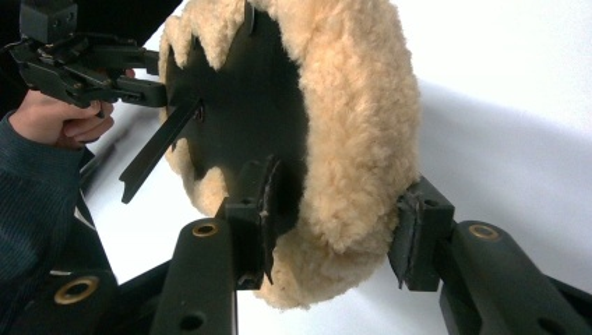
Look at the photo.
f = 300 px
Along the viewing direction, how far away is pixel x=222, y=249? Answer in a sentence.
The camera is separated from pixel x=222, y=249 by 6.4 cm.
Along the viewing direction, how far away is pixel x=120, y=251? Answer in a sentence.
From the look of it, pixel x=120, y=251 is 29.0 cm from the camera.
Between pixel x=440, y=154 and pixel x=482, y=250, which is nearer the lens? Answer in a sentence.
Of pixel x=482, y=250 and pixel x=440, y=154, the one in front from the camera's view is pixel x=482, y=250.
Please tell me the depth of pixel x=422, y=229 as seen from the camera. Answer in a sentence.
From the viewpoint of this photo, pixel x=422, y=229 is 7.2 cm away.
